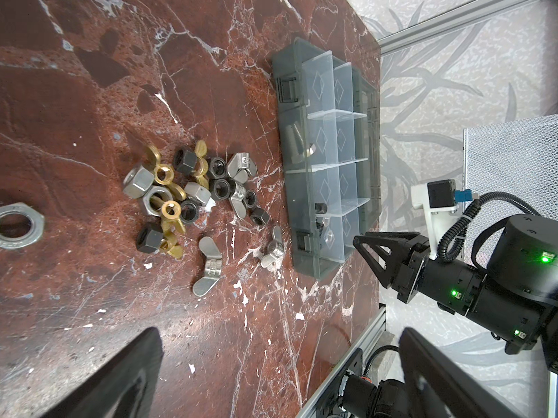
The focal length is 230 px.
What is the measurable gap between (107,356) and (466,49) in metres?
0.858

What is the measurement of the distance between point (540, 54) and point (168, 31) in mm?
742

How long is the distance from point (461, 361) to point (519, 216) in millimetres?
588

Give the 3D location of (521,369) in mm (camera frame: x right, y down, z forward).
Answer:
(576, 356, 548)

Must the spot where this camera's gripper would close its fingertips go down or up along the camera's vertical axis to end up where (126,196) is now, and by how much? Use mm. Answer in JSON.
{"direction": "up", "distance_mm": 60}

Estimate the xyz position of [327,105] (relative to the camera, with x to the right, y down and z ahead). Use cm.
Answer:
(7.0, -13.9, 33.7)

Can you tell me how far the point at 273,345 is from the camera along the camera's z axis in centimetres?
33.4

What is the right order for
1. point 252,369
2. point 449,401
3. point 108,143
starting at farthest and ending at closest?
1. point 252,369
2. point 108,143
3. point 449,401

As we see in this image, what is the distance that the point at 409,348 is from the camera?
8.8 cm

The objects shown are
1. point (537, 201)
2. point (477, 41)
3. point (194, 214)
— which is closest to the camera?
point (194, 214)

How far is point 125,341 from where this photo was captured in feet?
0.630

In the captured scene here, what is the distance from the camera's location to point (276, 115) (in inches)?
12.76

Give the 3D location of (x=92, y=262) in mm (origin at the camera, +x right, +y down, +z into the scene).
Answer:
(-138, 37, 175)

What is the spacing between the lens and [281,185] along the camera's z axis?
13.26 inches

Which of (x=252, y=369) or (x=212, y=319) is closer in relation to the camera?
(x=212, y=319)

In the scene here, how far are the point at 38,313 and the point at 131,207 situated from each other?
84mm

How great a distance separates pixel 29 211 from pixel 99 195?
0.040m

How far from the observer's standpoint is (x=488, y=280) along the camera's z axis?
0.257 meters

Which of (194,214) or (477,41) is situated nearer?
(194,214)

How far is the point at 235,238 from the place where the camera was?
27.6 cm

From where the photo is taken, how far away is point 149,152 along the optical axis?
7.57 inches

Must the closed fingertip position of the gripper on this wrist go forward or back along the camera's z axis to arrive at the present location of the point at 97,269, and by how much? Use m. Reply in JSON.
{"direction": "forward", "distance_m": 0.081}

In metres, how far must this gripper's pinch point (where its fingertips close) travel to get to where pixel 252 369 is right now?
0.257

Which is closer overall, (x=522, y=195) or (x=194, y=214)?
(x=194, y=214)

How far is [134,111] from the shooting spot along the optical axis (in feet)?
0.632

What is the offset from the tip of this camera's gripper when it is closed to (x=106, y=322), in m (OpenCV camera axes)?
(-0.134, 0.032, 0.087)

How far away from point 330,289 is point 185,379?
297 mm
